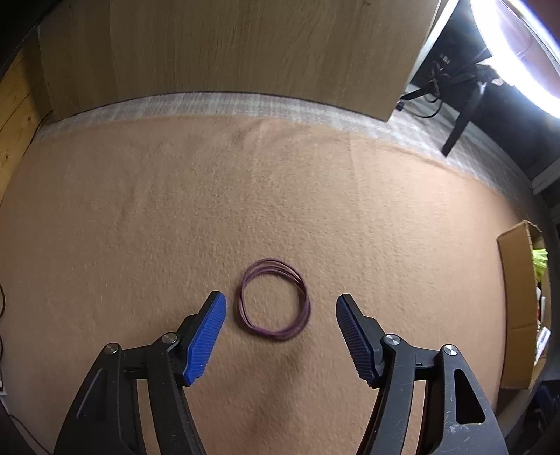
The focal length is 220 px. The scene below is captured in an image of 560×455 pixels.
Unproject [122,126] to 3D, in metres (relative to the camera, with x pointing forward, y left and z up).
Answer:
(0.156, 0.167, 0.117)

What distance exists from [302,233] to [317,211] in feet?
0.07

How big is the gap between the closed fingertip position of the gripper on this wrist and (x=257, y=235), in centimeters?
4.0

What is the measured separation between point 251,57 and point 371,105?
15.0 cm

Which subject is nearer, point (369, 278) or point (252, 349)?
point (252, 349)

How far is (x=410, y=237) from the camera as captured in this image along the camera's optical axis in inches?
6.24

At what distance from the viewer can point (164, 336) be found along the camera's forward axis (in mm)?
70

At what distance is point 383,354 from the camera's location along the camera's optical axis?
6.6 cm

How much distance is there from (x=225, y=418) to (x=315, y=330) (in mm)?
82

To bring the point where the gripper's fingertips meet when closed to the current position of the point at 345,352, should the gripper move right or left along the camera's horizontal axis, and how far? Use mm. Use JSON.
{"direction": "right", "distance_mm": 42}

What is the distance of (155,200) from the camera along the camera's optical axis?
13.6 cm

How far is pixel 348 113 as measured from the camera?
0.21 metres

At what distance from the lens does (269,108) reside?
18.8 centimetres

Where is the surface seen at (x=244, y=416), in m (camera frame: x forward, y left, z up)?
(0.097, 0.023, -0.110)

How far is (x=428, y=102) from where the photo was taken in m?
0.29

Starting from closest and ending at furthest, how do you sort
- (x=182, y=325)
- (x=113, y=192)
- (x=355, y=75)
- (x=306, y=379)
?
(x=182, y=325), (x=306, y=379), (x=113, y=192), (x=355, y=75)

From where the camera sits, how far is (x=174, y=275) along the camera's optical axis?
121mm

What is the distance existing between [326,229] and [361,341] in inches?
3.42

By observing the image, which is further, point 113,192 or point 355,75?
point 355,75

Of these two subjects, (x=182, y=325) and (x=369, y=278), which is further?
(x=369, y=278)

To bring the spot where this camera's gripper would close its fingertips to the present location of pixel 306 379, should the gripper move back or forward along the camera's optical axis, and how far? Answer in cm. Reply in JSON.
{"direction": "back", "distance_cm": 1.9}

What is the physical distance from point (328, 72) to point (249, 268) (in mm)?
211

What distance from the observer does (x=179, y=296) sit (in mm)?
117

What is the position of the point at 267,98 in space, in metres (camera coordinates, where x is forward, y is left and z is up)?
(0.194, 0.015, 0.148)

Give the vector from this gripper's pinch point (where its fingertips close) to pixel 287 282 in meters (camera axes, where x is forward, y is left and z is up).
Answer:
(0.001, -0.004, 0.007)

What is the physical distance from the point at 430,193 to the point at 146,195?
10.33 inches

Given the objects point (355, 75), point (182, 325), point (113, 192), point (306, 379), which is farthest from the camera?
point (355, 75)
